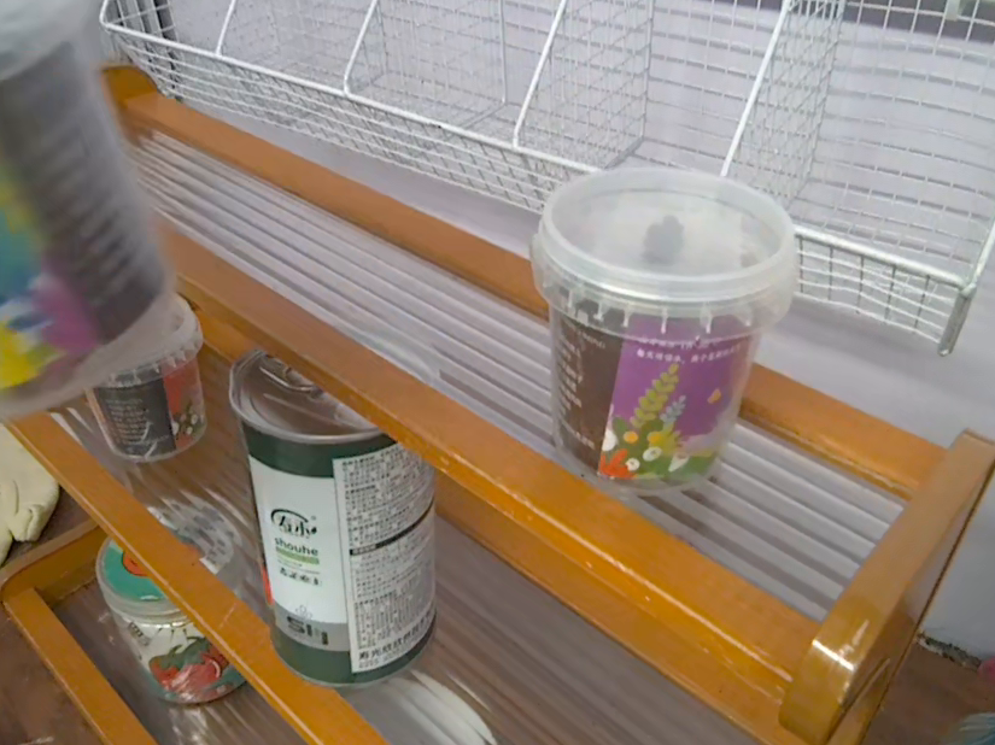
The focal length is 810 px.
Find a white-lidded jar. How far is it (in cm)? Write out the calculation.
Position in the image: (661, 256)
Edge pixels: (553, 341), (787, 309)
Apparent span = √((787 - 553)² + (341 - 309)²) = 236 px
Physical span ≈ 5.9 cm
Distance = focal length · physical span / apparent span = 810 · 5.9 / 236 = 20.2 cm
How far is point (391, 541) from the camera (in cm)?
30.4
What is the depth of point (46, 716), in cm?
50.9
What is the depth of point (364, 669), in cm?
33.6
